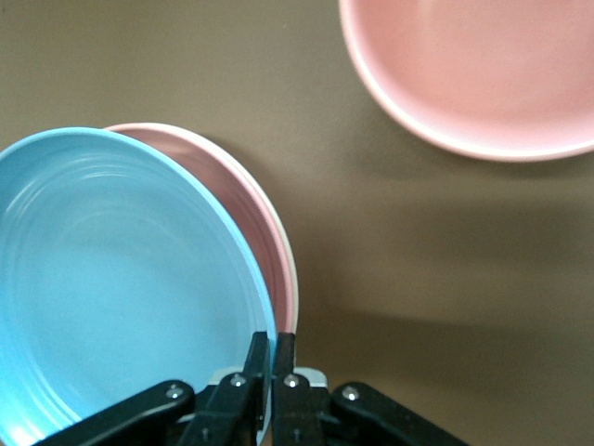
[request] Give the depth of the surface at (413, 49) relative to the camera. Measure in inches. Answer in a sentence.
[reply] Along the camera's viewing axis, the surface at (413, 49) is 6.7in out.
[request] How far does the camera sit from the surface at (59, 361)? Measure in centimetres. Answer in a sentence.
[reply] The estimated depth of the surface at (59, 361) from the camera is 21.0cm.
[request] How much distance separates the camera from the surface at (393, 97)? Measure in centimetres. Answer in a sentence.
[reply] Along the camera's viewing axis, the surface at (393, 97) is 14.8cm out.
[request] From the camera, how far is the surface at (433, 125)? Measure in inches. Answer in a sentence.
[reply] The distance between the lens and the surface at (433, 125) is 5.8in.
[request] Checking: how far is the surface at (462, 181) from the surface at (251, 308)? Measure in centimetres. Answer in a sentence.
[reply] The estimated distance from the surface at (251, 308) to the surface at (462, 181) is 12.4cm.
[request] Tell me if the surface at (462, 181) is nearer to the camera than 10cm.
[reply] No.
